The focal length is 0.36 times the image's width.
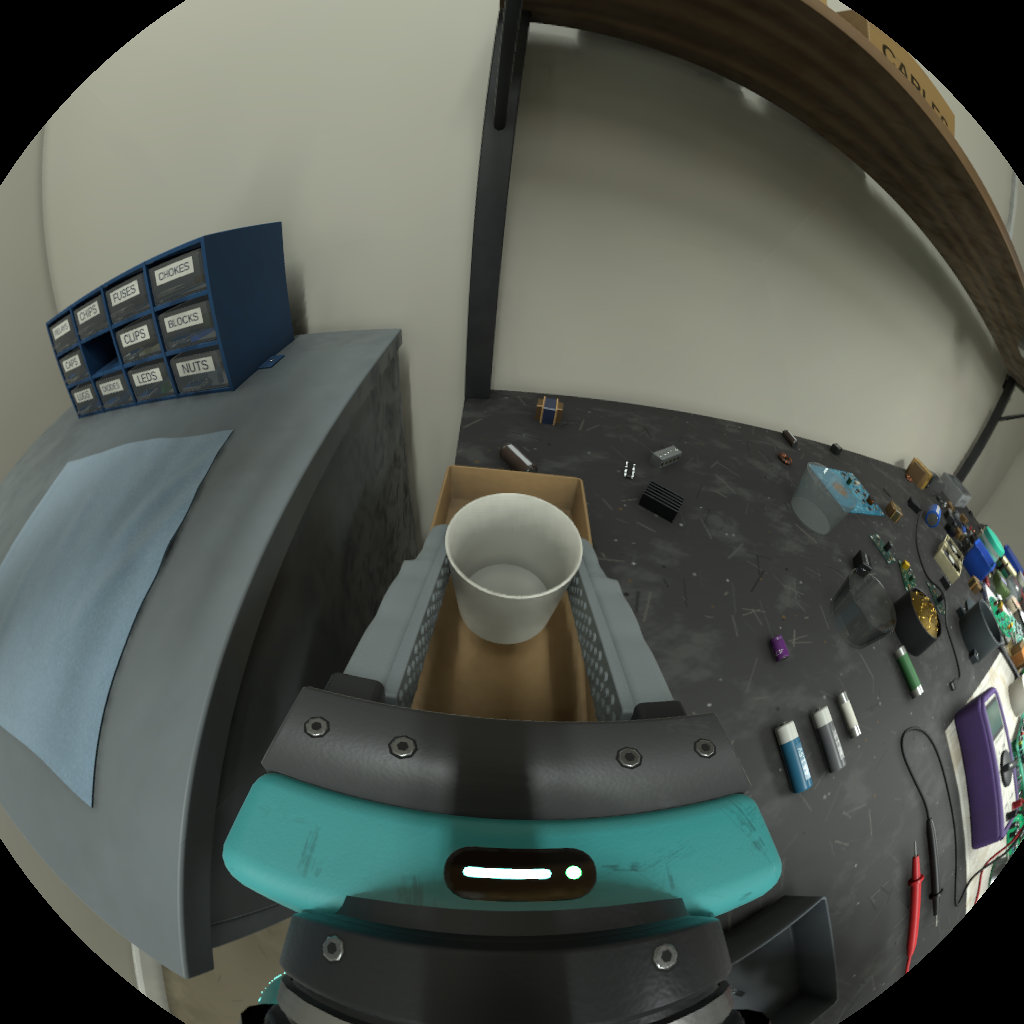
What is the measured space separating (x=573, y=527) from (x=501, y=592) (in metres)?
0.05

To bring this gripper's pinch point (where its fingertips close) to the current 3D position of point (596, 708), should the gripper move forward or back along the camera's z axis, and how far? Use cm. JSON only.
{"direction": "back", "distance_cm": 7.8}

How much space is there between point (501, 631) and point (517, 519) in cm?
5.0

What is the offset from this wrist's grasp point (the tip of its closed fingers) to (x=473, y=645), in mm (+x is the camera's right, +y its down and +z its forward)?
(-22, 61, 34)

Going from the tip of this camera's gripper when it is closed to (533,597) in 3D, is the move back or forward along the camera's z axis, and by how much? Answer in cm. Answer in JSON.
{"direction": "back", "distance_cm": 4.8}

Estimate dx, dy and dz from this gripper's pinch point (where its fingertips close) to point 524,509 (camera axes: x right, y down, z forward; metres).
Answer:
(0.006, -0.018, -0.008)

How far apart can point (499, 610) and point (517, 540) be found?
50 mm

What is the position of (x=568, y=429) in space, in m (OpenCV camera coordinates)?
(0.061, -0.089, 0.383)

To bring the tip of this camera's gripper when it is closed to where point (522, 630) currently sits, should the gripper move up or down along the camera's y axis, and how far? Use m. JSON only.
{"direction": "down", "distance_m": 0.031}

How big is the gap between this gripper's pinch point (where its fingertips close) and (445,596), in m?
0.08

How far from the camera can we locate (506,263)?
1.123ft

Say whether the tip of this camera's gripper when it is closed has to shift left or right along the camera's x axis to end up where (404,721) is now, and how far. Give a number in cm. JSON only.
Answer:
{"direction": "left", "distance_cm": 1.7}

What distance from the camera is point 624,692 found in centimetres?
7.7

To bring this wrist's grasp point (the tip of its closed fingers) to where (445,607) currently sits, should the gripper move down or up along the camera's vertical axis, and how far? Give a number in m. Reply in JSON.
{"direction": "down", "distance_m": 0.042}

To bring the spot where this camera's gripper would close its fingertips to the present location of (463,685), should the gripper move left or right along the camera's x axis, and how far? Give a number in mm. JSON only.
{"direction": "left", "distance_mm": 26}

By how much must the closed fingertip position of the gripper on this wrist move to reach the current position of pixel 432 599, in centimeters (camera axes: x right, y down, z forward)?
(-2.4, 1.1, -5.6)

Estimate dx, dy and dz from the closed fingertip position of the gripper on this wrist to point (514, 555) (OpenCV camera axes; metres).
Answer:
(0.002, 0.005, 0.010)

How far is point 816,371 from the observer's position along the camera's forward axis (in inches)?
16.36

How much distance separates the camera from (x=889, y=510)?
0.36 metres

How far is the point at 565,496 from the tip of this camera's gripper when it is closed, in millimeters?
123
